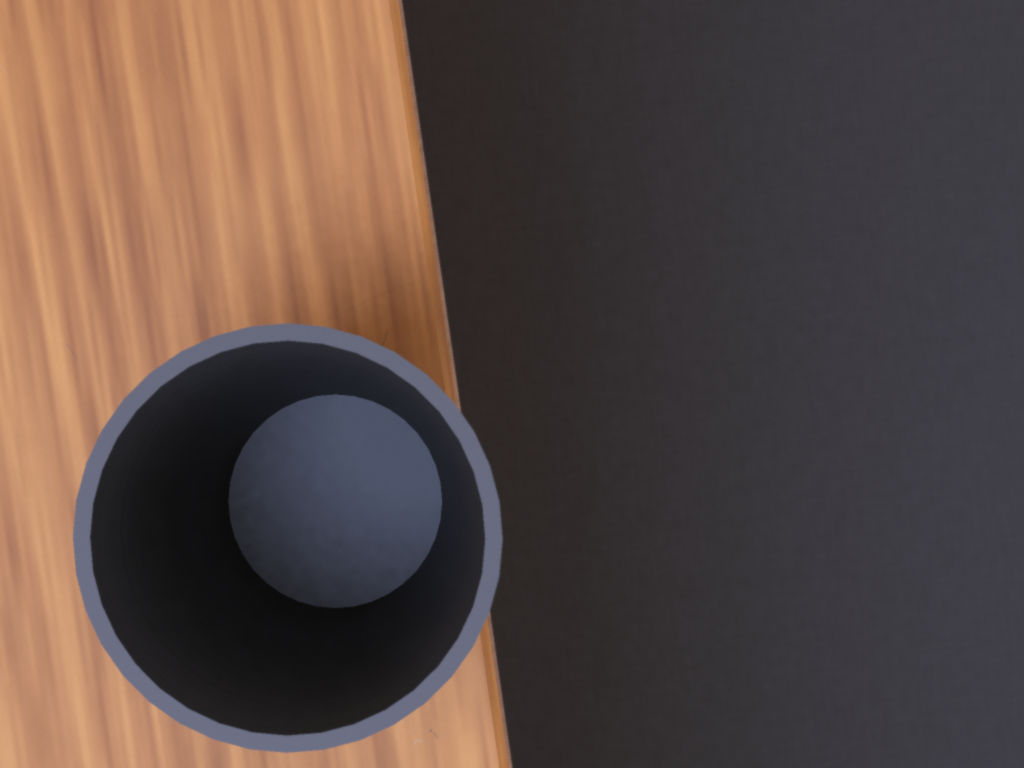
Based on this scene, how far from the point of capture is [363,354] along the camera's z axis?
0.424 meters

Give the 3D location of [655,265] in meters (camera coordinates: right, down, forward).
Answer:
(0.073, -0.060, 1.239)

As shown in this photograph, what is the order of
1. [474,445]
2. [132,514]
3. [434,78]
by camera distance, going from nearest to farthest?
[474,445] → [132,514] → [434,78]

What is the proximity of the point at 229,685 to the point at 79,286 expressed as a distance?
0.122 m

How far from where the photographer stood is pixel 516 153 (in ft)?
4.065

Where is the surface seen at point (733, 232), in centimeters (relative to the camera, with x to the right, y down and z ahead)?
(11.2, -7.7, 123.9)

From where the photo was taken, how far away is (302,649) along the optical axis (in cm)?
48.9

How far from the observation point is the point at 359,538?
1.739 feet

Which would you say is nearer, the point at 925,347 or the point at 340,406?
the point at 340,406

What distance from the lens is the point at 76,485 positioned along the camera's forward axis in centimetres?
53.4

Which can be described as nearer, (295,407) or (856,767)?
(295,407)

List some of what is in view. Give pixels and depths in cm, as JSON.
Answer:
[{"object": "cup", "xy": [287, 538], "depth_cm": 53.0}]

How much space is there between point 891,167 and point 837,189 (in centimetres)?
3.0

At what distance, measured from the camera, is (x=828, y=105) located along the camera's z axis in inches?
48.72

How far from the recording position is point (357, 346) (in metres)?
0.424

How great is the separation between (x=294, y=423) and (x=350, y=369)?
7.0 centimetres

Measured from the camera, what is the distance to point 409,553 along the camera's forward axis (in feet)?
1.738

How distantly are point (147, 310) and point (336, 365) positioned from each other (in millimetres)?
86
